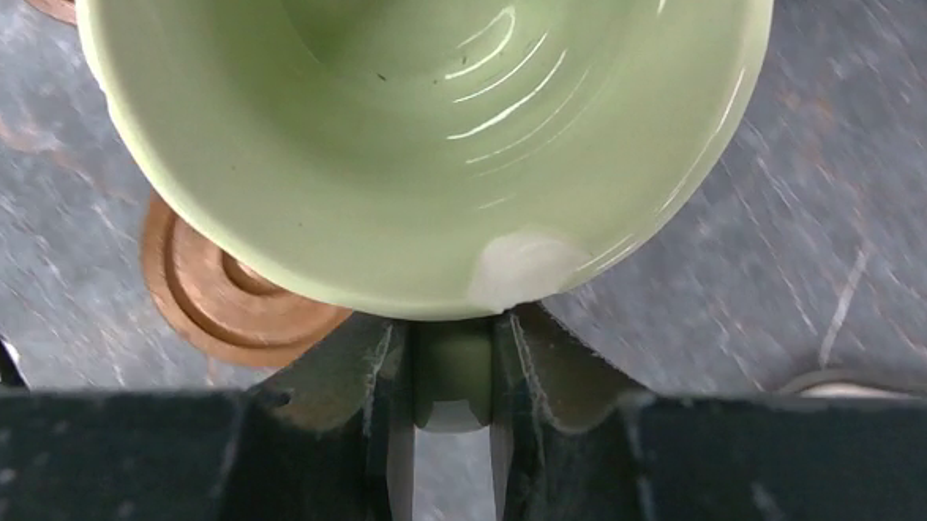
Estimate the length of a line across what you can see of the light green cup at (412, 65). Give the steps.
Physical size ~ 8.5 cm
Edges: (90, 65), (758, 65)
Size in pixels = 758 - 90 = 668 px
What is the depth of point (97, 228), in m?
0.311
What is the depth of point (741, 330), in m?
0.350
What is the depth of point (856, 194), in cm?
34.3
